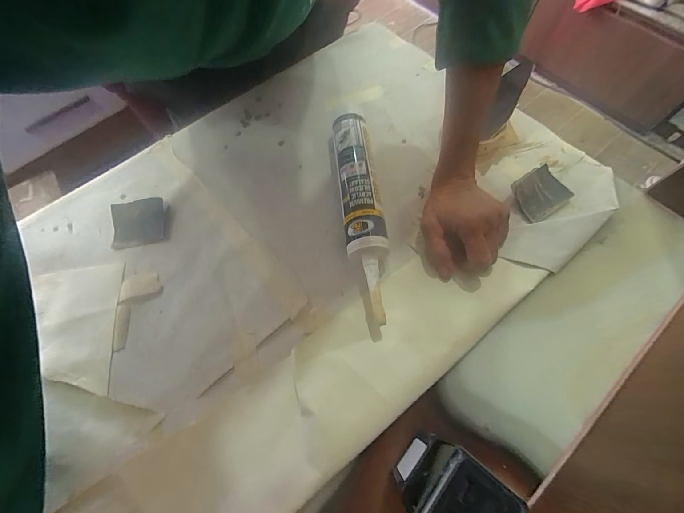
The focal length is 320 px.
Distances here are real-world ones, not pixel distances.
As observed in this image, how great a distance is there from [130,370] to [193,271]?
0.399 feet

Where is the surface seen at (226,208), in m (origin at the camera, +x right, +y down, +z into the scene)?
(-0.151, -0.063, 0.415)

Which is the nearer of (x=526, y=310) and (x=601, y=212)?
(x=526, y=310)

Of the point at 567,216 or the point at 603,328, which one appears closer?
the point at 603,328

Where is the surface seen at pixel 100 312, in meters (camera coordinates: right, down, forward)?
(-0.274, 0.063, 0.360)

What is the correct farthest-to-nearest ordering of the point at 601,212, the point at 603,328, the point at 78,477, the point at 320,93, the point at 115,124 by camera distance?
the point at 115,124 > the point at 320,93 > the point at 601,212 > the point at 603,328 > the point at 78,477

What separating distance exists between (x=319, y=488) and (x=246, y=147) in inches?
16.65

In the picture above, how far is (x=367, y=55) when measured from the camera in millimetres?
545

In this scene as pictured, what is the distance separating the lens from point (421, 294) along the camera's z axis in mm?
362

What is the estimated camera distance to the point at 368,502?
28.4 centimetres

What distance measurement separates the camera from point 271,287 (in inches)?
14.54

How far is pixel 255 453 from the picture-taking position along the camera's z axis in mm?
296

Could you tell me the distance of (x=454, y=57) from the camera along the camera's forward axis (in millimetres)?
318

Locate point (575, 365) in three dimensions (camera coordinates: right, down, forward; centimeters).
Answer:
(23.7, 11.1, 32.1)

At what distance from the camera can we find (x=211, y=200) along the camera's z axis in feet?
1.381

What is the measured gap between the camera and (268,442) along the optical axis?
300 mm

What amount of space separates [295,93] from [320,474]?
509mm

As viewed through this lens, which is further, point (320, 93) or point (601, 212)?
point (320, 93)

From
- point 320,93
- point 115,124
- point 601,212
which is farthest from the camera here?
point 115,124

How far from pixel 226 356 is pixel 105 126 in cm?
116.8

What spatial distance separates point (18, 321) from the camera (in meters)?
0.249

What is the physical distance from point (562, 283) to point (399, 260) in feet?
0.606

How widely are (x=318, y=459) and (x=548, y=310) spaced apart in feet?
0.929
